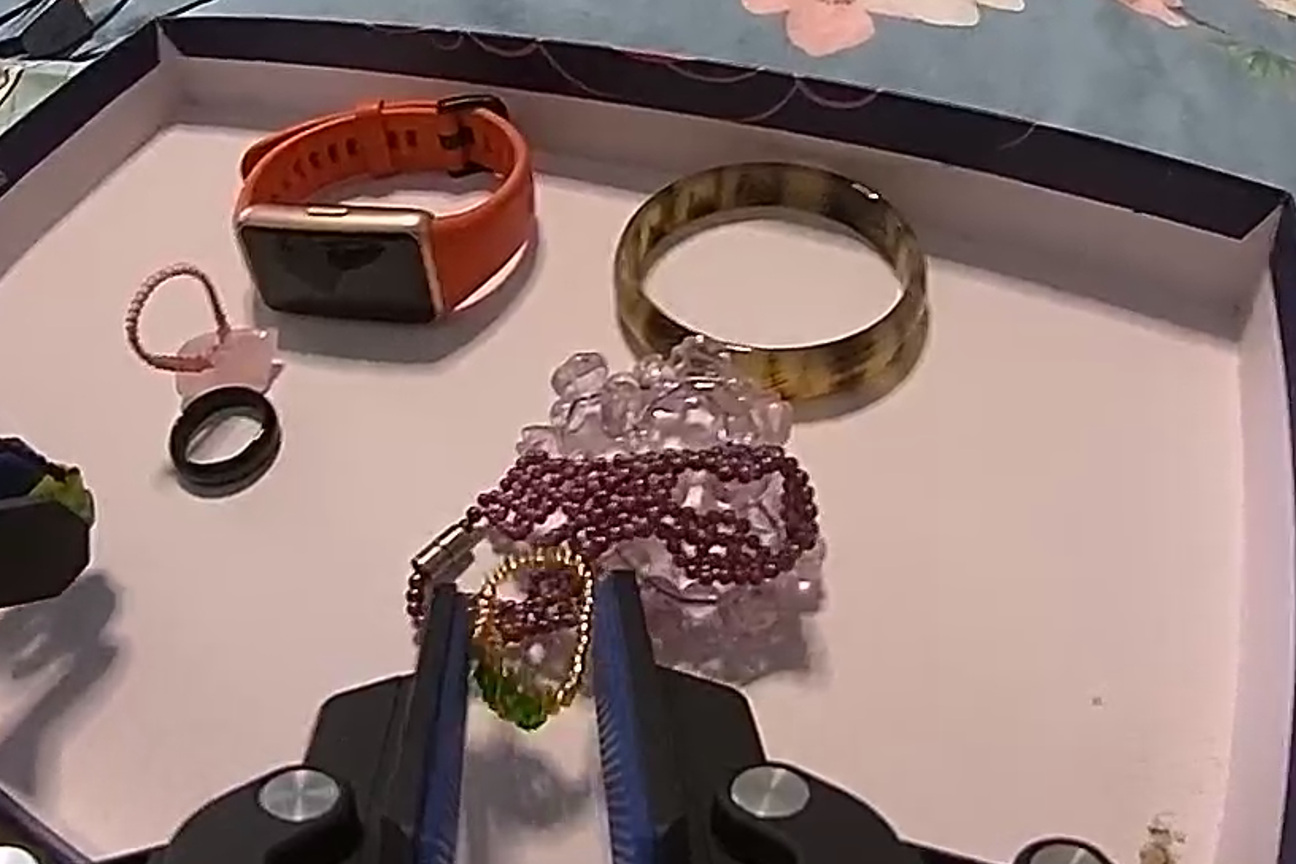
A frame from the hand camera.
**How wide does the orange watch measure? Tell me briefly.**
Probably around 6.1cm.

**The orange watch located at (408, 266) and the tray located at (1088, 602): distance? Tell me briefly.**
Somewhere around 13.6cm.

**Could you check which is nearer to the camera, the tray or the orange watch? Answer in a sentence.**
The tray is nearer.

